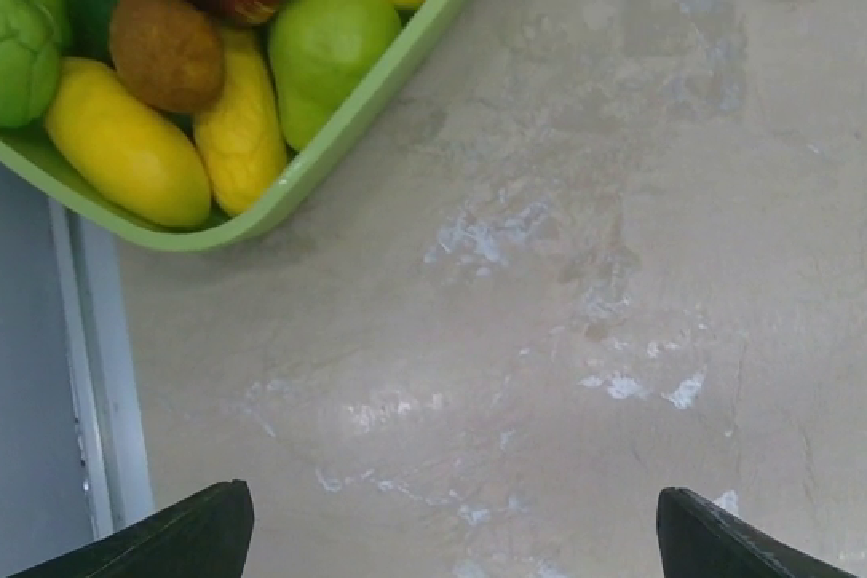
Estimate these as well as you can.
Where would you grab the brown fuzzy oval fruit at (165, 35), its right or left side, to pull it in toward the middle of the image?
right
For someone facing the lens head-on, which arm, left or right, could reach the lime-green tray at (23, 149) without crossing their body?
right
